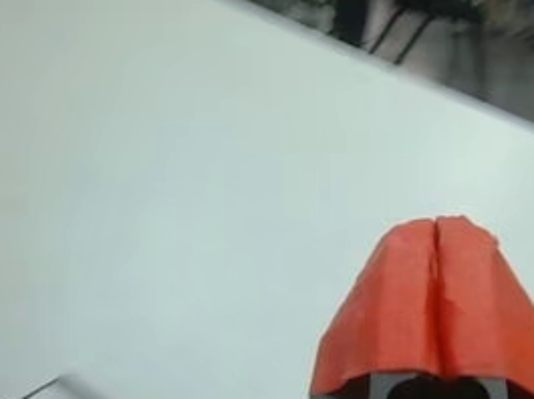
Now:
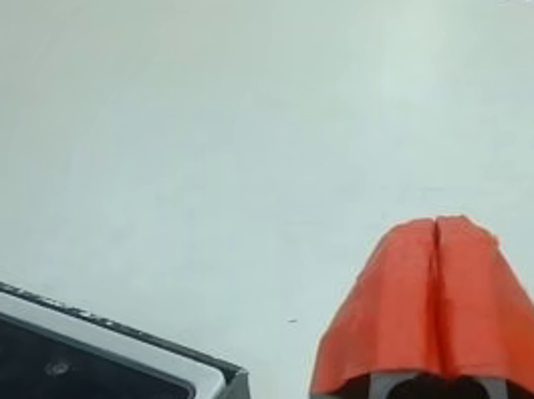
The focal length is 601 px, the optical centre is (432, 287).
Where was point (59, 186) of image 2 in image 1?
[146, 283]
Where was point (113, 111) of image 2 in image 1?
[209, 215]
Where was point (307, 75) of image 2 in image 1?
[387, 206]
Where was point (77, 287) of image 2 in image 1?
[144, 389]
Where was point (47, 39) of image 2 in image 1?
[165, 131]
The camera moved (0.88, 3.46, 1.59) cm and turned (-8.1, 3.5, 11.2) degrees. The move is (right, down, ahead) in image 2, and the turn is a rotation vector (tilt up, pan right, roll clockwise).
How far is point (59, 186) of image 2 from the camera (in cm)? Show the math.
In image 1: (146, 283)
Lens distortion: small
Without the rotation = (146, 283) rotated by (8.1, -3.5, -11.2) degrees = (95, 258)
Disparity in y = 258 - 186 = 72 px
Pixels from centre = 258 - 287 = -29 px
Depth = (focal length * move down - pixels from centre * move ahead) / disparity = (601 * 3.46 - (-29) * 1.59) / 72 = (2079.46 - (-46.11)) / 72 = 2125.57 / 72 = 29.5 cm
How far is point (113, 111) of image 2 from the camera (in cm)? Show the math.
In image 1: (209, 215)
Lens distortion: small
Without the rotation = (209, 215) rotated by (8.1, -3.5, -11.2) degrees = (142, 175)
Disparity in y = 175 - 111 = 64 px
Pixels from centre = 175 - 287 = -112 px
Depth = (focal length * move down - pixels from centre * move ahead) / disparity = (601 * 3.46 - (-112) * 1.59) / 64 = (2079.46 - (-178.08)) / 64 = 2257.54 / 64 = 35.3 cm
